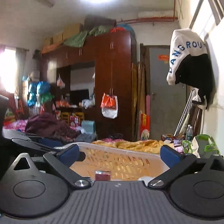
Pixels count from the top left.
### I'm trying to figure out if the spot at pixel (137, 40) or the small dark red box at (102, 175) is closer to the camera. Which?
the small dark red box at (102, 175)

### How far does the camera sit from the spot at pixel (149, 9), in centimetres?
approximately 228.1 centimetres

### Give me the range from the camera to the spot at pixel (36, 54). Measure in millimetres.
approximately 3337 millimetres

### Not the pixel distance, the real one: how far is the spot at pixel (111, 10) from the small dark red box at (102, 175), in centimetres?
approximately 344.7 centimetres

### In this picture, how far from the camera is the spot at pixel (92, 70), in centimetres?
approximately 313.3 centimetres

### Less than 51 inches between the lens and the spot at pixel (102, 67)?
nope

